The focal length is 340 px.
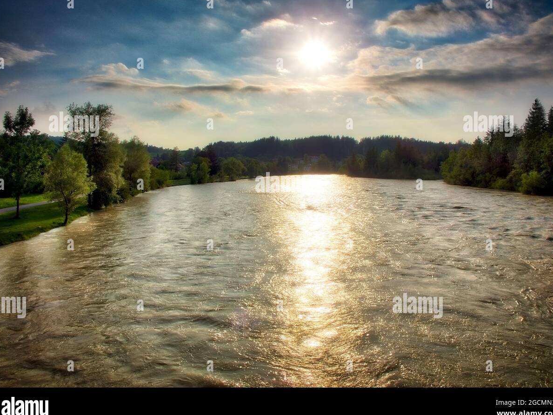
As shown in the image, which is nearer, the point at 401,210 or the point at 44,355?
the point at 44,355

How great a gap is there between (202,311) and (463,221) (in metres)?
27.9

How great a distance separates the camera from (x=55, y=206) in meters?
40.3

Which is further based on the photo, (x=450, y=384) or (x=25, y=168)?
(x=25, y=168)

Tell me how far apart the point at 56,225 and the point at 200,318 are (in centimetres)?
2669

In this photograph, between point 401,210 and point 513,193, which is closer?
point 401,210

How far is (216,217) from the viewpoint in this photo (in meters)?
38.6

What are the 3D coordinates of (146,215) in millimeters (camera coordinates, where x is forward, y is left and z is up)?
(40469, 15434, -920)

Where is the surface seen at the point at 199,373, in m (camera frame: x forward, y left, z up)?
(8.26, 1.87, -4.03)

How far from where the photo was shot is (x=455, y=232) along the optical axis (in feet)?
85.5

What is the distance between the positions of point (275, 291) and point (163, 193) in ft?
224

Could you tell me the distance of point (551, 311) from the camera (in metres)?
11.6

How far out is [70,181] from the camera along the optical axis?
30432 millimetres

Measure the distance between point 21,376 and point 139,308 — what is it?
442 centimetres

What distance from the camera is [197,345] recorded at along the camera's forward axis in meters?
9.71

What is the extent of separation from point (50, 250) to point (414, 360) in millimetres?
23133

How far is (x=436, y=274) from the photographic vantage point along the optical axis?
52.1 feet

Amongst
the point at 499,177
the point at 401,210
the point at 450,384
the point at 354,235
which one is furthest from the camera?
the point at 499,177

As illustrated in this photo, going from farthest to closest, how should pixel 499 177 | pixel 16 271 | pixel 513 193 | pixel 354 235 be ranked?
pixel 499 177, pixel 513 193, pixel 354 235, pixel 16 271

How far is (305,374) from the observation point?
8.06 metres

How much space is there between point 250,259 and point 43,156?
30.6 metres

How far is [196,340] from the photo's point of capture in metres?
9.99

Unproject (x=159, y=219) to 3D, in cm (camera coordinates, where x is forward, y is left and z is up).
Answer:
(3697, 1269, -130)
